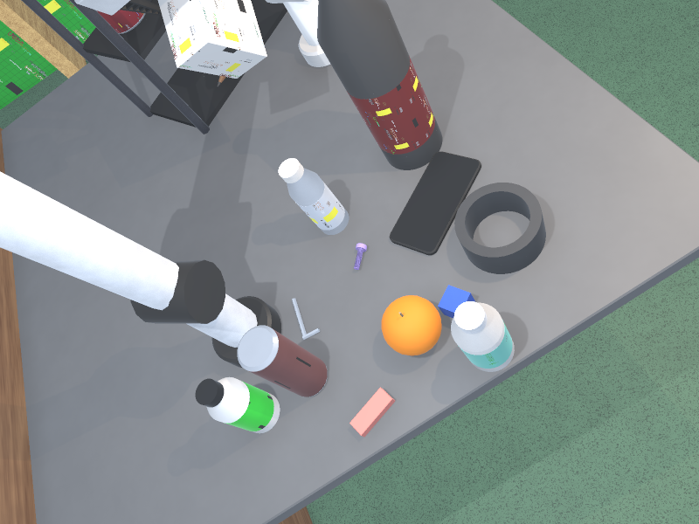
At what distance from the camera does the block @ (372, 412) appear in centimeters? Return JSON.

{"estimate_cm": 64.4}

How far away from the viewer does the bolt @ (359, 255) sit in centimeters? Return JSON.

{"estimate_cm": 75.0}

From the camera, how far is the cube @ (453, 299) in centimeters? Return JSON.

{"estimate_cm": 64.5}

